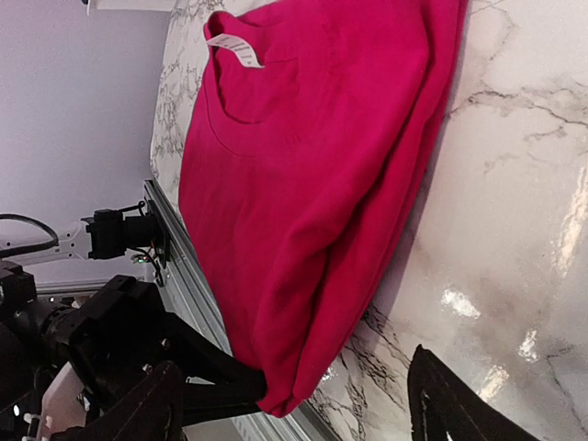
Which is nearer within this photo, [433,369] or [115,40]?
[433,369]

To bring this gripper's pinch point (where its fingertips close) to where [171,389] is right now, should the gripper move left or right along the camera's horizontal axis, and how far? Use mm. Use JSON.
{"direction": "left", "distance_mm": 36}

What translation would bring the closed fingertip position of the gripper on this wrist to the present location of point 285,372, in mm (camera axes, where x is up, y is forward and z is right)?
(-24, 51, -2)

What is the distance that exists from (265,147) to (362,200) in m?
0.080

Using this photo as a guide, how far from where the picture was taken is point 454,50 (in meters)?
0.098

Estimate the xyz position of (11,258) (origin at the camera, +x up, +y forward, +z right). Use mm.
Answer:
(-62, 357, -423)

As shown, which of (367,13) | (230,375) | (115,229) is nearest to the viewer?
(367,13)

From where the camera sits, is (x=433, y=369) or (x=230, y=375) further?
(x=230, y=375)

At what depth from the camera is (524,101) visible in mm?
82

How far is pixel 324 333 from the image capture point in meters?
0.132

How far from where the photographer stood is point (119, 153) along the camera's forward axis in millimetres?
669

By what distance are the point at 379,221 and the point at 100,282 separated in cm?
84.5

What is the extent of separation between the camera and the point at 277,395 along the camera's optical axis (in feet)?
0.478

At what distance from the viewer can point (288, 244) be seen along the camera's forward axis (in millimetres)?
130

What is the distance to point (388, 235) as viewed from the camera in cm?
12.0

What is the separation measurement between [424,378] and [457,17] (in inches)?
5.05

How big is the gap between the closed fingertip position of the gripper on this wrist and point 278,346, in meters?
0.047

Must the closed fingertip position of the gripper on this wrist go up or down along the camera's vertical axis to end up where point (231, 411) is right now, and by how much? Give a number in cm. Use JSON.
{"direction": "down", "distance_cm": 5.1}

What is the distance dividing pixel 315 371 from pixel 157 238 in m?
0.498

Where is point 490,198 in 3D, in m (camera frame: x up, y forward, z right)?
(0.007, 0.098, 0.073)

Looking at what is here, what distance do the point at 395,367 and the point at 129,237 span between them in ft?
1.746

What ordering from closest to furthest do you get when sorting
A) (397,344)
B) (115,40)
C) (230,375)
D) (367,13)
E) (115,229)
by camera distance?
(367,13) → (397,344) → (230,375) → (115,229) → (115,40)

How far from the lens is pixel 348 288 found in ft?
0.418

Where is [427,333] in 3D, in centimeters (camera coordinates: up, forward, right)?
(-4.9, 12.1, 6.0)

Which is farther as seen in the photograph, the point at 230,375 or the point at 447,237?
the point at 230,375

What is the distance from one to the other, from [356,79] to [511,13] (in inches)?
2.82

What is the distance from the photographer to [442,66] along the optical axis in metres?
0.099
